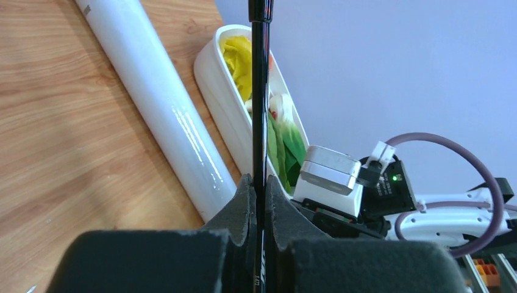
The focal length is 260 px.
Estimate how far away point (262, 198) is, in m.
0.115
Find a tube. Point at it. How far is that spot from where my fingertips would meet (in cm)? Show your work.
Where the fingertips would meet: pixel (260, 180), depth ≈ 14.9 cm
Tube: pixel (117, 18), depth ≈ 29.6 cm
Ahead = object depth − fingertip depth = 29.6 − 14.9 = 14.7 cm
Right of the fingertips ≈ -16.4 cm
Down from the fingertips ≈ -16.6 cm
Distance = √(ahead² + right² + down²) = √(14.7² + (-16.4)² + (-16.6)²) = 27.6 cm
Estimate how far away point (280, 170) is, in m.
0.518
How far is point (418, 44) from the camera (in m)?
0.605
